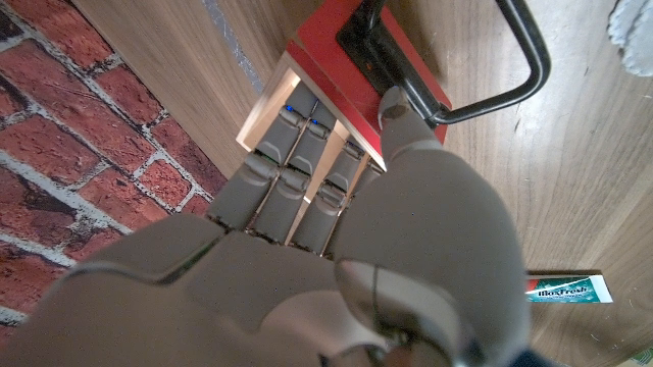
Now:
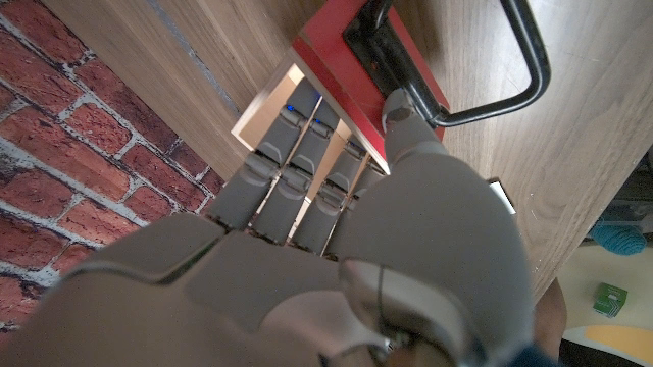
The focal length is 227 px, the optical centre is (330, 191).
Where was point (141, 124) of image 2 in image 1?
[200, 175]
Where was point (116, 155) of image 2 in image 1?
[177, 207]
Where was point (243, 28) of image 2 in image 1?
hidden
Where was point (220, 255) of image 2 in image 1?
on the gripper
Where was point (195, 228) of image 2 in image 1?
on the gripper
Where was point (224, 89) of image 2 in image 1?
hidden
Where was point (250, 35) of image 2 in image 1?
hidden
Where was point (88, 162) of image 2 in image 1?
[153, 217]
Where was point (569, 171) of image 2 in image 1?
out of view
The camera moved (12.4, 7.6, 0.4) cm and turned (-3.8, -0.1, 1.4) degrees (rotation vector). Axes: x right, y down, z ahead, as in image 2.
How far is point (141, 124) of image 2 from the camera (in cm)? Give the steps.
Match in image 1: (200, 175)
Lens distortion: small
With the camera's turn undone = (200, 175) rotated by (3.8, 0.1, -1.4) degrees = (199, 163)
Shift in x = 199 - 141 = 58 px
Pixels from centre = 199 - 330 = -131 px
Depth = (focal length × move right - pixels from centre × move ahead) / shift = (227 × 12.4 - (-131) × 0.4) / 58 = (2814.8 - (-52.4)) / 58 = 2867.2 / 58 = 49.4 cm
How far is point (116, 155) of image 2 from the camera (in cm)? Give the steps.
Match in image 1: (177, 207)
Lens distortion: small
With the camera's turn undone = (177, 207) rotated by (3.8, 0.1, -1.4) degrees = (178, 196)
Shift in x = 178 - 116 = 62 px
Pixels from centre = 178 - 330 = -152 px
Depth = (focal length × move right - pixels from centre × move ahead) / shift = (227 × 12.4 - (-152) × 0.4) / 62 = (2814.8 - (-60.8)) / 62 = 2875.6 / 62 = 46.4 cm
